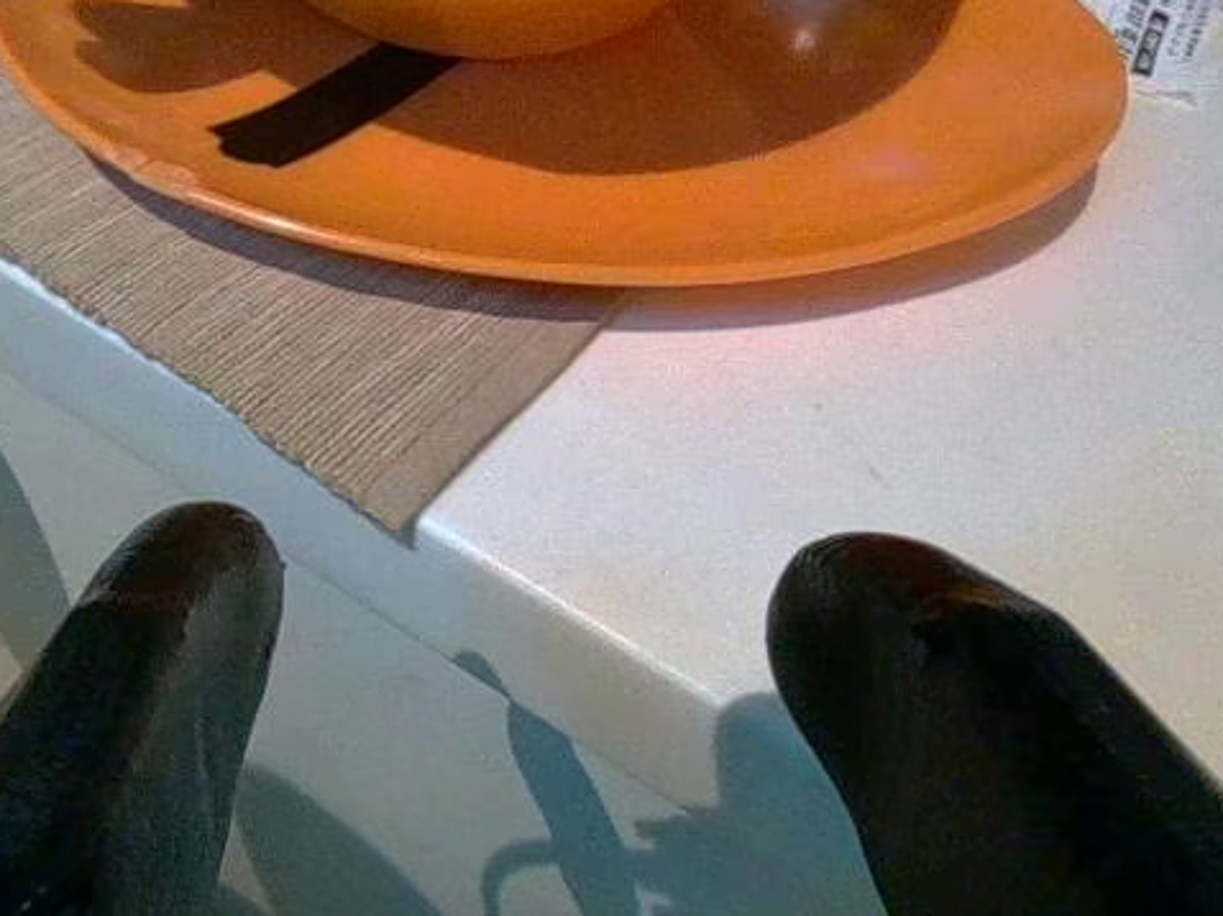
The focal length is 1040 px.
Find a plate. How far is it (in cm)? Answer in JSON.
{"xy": [878, 85], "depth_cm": 21.6}
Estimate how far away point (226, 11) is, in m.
0.22
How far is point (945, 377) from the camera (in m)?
0.18
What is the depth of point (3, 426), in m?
0.27
